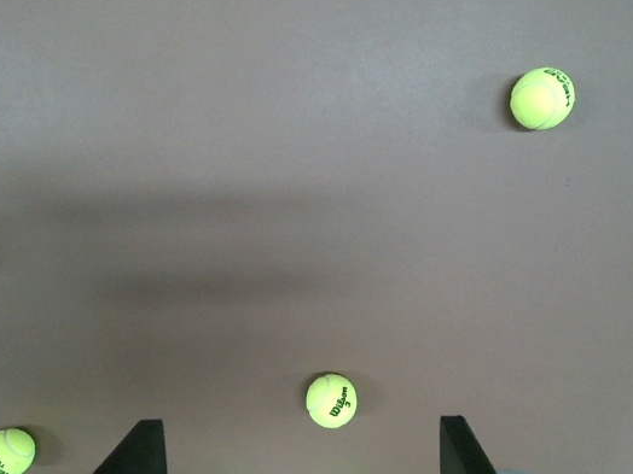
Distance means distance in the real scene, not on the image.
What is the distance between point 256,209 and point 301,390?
0.865ft

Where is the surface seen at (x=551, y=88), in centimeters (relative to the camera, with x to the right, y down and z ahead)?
(25.3, -16.0, 49.7)

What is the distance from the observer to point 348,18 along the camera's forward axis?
0.542m

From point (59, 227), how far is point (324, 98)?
14.82 inches

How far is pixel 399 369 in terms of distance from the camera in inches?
25.25

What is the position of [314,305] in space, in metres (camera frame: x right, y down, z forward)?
(-0.002, 0.092, 0.624)

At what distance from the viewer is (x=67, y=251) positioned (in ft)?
2.033

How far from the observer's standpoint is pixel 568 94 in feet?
1.645

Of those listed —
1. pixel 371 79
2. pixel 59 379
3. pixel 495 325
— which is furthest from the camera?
pixel 59 379

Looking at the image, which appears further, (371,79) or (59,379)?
(59,379)

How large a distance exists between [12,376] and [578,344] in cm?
79.3

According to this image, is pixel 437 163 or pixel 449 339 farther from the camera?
pixel 449 339

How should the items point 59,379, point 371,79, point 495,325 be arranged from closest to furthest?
point 371,79 < point 495,325 < point 59,379

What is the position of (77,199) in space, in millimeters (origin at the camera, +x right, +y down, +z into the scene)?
(-302, -47, 603)

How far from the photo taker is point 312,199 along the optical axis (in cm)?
59.2

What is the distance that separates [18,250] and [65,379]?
0.631 ft

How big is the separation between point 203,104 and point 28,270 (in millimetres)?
325

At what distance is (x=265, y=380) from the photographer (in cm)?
65.2

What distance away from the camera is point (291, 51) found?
553 millimetres

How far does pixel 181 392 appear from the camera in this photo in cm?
66.1

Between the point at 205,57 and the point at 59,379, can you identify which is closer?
the point at 205,57

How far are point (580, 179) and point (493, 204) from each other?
11.2 centimetres

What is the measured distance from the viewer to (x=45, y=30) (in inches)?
22.00
